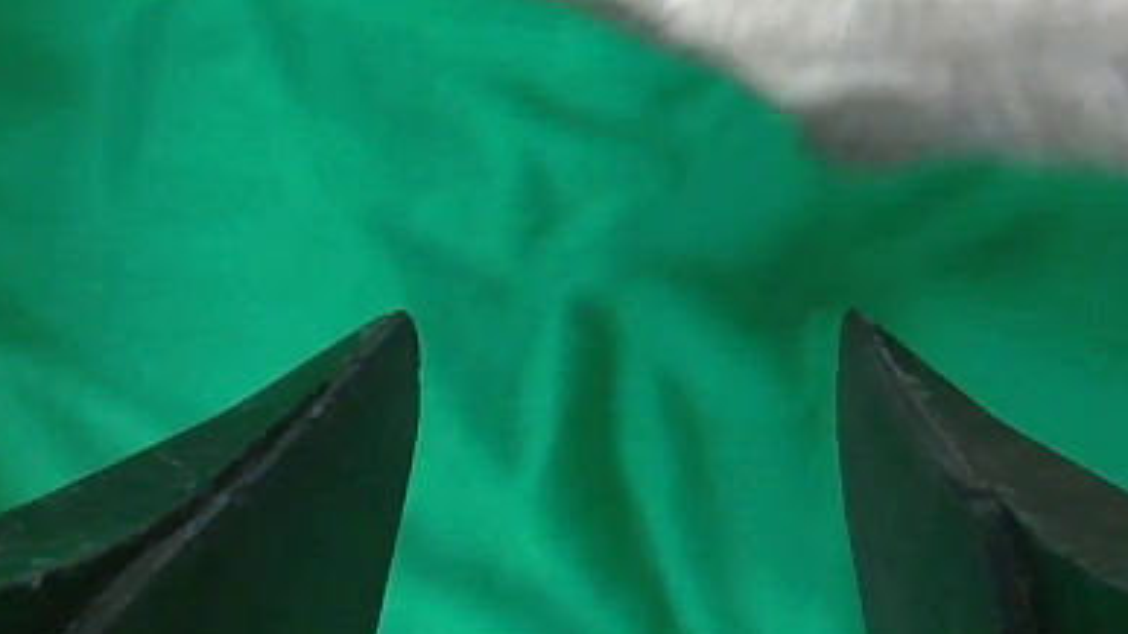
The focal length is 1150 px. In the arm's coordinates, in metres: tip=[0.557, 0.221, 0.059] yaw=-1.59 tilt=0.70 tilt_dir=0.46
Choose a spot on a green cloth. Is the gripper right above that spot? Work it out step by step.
Green cloth: at (144, 121)
Going straight down, the gripper lands at: (698, 277)
Offset right in the image ≈ -0.104 m
Offset up in the image ≈ 0.017 m
Image right, in the arm's axes = (cos(yaw), sin(yaw)) = (cos(-1.59), sin(-1.59)) = (-0.019, -1.000)
Image up, in the arm's axes = (-sin(yaw), cos(yaw)) = (1.000, -0.019)
Move = offset right × image right + offset up × image up = -0.104 × (-0.019, -1.000) + 0.017 × (1.000, -0.019) = (0.019, 0.104) m
Goal = tip + move = (0.557, 0.221) + (0.019, 0.104) = (0.576, 0.325) m
Length of the move = √(0.019² + 0.104²) = 0.106 m
Lined up (within 0.02 m)? 0.106 ≥ 0.02, so no
